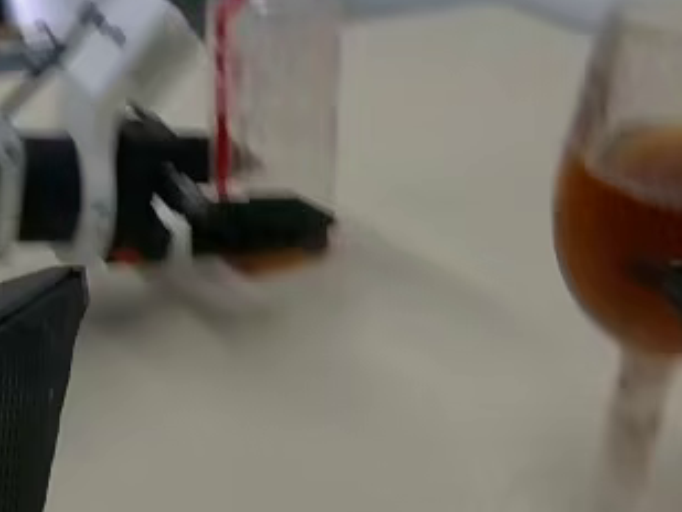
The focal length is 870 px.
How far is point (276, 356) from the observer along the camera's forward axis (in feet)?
1.130

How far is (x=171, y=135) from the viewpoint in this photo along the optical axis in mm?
363

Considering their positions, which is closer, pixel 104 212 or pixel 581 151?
pixel 581 151

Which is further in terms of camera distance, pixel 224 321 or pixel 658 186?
pixel 224 321

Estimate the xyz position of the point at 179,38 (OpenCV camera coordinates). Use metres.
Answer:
(-0.062, -0.084, 0.330)

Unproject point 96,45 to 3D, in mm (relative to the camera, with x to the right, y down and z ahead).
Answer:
(-92, -79, 319)

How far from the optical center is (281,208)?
14.99 inches

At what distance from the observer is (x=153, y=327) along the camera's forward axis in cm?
35.7

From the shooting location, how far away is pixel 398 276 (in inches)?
15.64

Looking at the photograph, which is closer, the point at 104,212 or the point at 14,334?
the point at 14,334

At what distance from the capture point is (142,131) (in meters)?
0.354

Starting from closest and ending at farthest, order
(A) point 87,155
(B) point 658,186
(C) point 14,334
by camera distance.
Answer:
(C) point 14,334 < (B) point 658,186 < (A) point 87,155

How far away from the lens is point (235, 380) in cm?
32.9

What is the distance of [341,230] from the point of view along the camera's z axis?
43.4cm

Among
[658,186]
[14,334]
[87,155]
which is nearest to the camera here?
[14,334]

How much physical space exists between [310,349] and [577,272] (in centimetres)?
14.2

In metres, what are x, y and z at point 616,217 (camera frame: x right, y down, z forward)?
(0.066, -0.009, 0.212)

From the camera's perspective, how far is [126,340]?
1.145 feet

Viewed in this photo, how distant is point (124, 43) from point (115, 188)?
2.29 inches

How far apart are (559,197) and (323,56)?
17.1 centimetres

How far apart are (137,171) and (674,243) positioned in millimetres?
216

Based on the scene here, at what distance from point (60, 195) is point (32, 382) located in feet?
0.844
